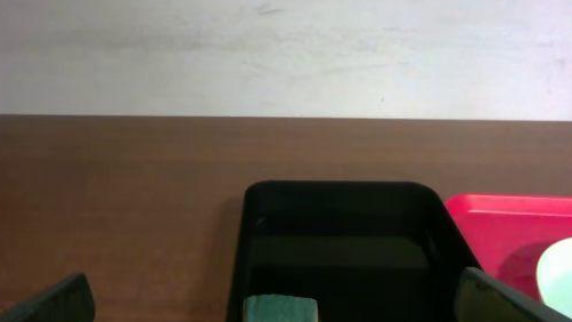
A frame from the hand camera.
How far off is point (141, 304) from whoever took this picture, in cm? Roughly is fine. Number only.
29
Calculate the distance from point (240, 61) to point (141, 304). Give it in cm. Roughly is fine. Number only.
41
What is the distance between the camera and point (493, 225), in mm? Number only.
384
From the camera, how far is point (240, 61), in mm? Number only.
590
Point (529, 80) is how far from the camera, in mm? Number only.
591
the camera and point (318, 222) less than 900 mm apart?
yes
